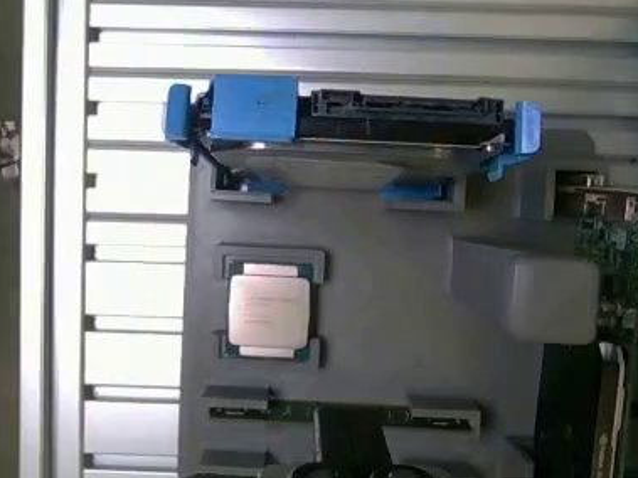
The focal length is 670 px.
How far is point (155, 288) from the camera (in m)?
0.369
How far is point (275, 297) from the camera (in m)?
0.347
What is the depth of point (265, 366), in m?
0.361
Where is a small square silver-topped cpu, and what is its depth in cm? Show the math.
Location: (266, 303)
Endpoints: (268, 355), (271, 274)
Size in the image = sqrt((271 - 268)^2 + (355 - 274)^2) = 81 px
Actual size: about 4.2 cm
Distance = focal length * actual size / size in the image = 670 * 4.2 / 81 = 34.7 cm
